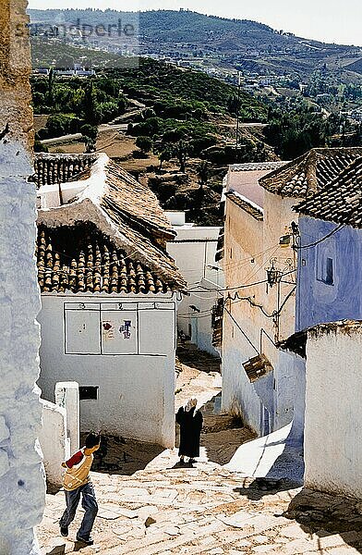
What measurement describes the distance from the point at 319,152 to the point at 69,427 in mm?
8817

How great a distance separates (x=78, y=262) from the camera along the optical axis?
606 inches

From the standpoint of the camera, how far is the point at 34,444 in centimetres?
619

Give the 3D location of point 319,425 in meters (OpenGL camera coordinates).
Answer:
(1.58, -1.68, -10.39)

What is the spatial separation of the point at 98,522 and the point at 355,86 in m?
72.2

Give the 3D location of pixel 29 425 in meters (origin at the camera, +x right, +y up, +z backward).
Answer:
(-1.03, -1.00, -6.15)

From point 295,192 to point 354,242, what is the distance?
10.2 feet

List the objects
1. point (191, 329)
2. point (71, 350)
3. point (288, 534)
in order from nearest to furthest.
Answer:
point (288, 534) → point (71, 350) → point (191, 329)

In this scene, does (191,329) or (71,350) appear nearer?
(71,350)

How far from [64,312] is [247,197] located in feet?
31.3

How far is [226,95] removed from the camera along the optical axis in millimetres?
62406

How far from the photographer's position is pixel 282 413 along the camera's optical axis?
671 inches

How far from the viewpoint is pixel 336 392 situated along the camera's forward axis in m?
9.96

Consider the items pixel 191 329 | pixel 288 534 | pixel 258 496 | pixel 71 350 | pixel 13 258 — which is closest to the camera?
pixel 13 258

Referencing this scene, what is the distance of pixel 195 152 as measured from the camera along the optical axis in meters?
49.8

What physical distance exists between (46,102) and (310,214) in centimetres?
3405

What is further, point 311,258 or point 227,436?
point 227,436

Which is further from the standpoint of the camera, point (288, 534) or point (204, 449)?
point (204, 449)

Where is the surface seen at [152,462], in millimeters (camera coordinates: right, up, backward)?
(-439, -2888, -14219)

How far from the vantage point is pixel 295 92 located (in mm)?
71750

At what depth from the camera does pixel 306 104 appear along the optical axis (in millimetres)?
63625

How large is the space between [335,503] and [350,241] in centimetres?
528

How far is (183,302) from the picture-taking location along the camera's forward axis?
30.7m
